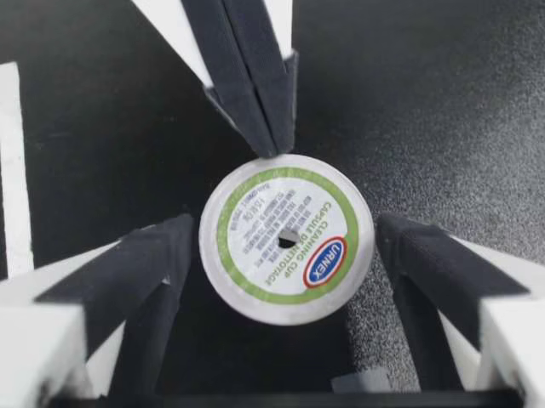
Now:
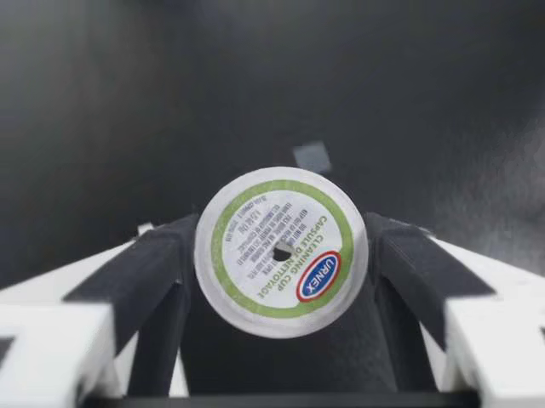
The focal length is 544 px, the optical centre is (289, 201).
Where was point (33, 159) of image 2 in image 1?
out of view
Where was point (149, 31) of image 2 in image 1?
out of view
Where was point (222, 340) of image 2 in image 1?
[100, 231]
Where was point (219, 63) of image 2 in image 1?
out of view
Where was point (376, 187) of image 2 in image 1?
[349, 34]
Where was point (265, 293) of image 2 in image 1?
moved
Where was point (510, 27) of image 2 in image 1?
out of view
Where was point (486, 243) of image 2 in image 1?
[497, 123]
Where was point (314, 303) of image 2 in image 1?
moved
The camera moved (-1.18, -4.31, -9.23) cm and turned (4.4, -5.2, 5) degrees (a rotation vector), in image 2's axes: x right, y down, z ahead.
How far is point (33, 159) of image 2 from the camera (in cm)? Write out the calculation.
In image 1: out of view, so can't triangulate
Estimated depth ≈ 33.5 cm
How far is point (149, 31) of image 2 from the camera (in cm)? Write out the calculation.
In image 1: out of view, so can't triangulate
Estimated depth ≈ 35.6 cm
